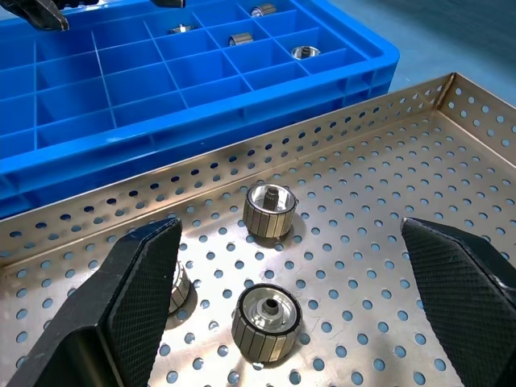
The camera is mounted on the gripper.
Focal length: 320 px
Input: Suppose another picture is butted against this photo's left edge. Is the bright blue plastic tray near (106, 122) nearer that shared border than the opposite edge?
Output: yes
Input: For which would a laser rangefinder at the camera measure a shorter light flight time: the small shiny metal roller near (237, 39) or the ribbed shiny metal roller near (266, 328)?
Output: the ribbed shiny metal roller
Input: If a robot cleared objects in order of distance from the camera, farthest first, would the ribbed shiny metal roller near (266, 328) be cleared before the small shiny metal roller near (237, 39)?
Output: no
